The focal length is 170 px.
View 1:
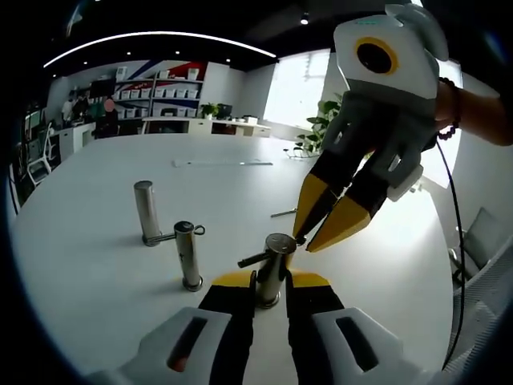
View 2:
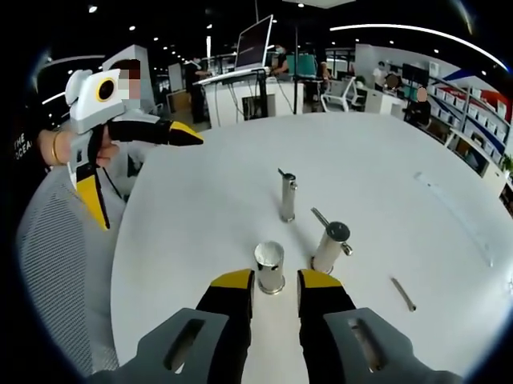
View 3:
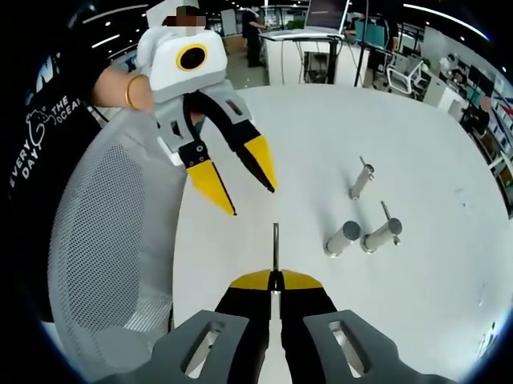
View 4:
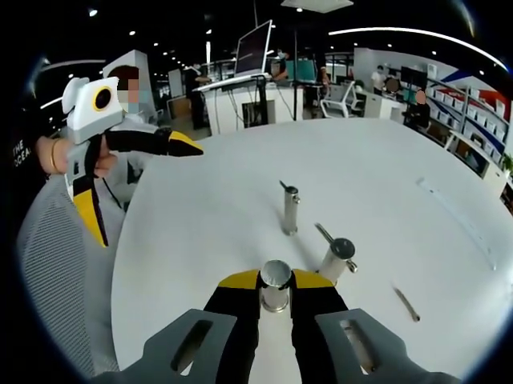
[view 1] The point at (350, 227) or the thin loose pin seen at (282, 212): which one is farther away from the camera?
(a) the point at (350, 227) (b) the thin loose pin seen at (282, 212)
b
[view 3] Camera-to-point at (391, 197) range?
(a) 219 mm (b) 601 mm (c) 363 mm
a
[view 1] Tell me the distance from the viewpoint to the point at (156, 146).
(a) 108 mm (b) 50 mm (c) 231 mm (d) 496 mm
d
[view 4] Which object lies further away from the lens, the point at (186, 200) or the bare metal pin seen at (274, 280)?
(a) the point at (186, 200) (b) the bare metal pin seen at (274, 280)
a
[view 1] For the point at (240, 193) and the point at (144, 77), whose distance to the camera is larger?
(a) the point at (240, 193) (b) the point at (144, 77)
b
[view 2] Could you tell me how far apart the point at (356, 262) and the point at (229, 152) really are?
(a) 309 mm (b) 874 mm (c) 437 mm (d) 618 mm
a
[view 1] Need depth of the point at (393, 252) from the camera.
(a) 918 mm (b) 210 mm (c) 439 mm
b
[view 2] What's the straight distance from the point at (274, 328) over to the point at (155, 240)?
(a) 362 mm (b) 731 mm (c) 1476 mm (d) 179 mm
d
